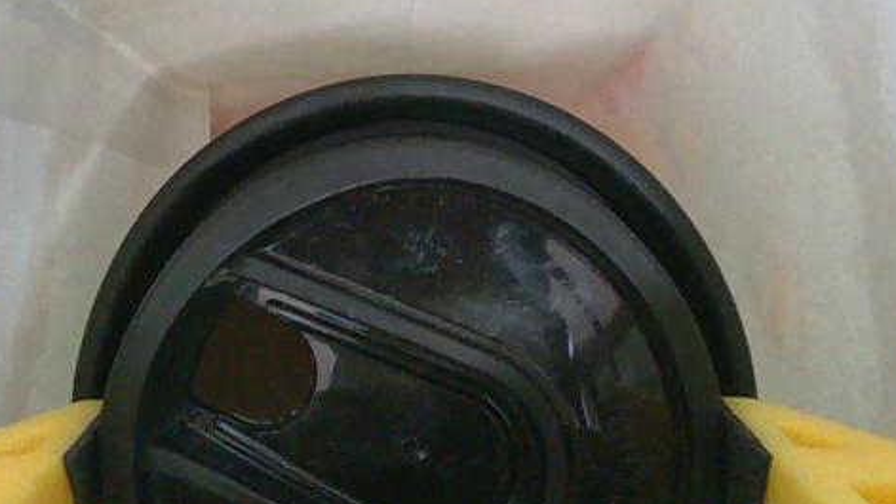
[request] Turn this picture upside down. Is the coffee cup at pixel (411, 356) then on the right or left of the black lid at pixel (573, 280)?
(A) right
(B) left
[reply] A
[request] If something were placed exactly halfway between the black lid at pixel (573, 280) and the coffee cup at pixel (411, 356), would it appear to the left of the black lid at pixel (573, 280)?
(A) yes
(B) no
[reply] A
